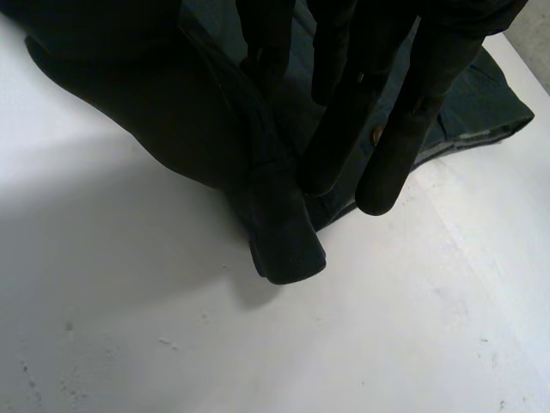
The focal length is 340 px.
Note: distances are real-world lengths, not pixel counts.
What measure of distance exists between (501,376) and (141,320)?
0.704 ft

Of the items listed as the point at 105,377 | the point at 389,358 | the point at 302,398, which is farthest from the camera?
the point at 389,358

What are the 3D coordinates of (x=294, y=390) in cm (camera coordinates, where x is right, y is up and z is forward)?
(0.9, -7.6, 13.7)

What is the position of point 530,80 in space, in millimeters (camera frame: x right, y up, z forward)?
(440, 210, 570)

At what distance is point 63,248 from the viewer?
11.7cm

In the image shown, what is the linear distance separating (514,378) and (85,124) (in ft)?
0.916

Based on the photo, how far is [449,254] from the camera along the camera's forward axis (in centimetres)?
22.9

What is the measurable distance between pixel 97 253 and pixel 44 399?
0.046 metres

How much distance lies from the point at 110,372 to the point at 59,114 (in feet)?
0.331

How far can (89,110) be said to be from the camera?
0.143m

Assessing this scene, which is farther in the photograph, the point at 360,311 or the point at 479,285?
the point at 479,285

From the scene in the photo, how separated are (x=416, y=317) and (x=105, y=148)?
180 millimetres

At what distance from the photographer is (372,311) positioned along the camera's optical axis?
0.175m

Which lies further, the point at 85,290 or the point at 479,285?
the point at 479,285

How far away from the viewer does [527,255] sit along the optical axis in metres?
0.286

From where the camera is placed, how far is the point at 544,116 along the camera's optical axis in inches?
20.02

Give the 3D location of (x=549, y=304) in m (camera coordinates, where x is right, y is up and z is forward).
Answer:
(0.223, -0.081, 0.270)

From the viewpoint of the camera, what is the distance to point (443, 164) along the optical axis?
0.278 metres

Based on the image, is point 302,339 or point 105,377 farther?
point 302,339

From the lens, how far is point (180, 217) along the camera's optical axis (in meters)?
0.143

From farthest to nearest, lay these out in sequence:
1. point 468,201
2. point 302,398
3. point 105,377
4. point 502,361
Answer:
point 468,201 → point 502,361 → point 302,398 → point 105,377

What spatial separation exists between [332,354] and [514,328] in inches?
6.41

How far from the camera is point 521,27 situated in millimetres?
596
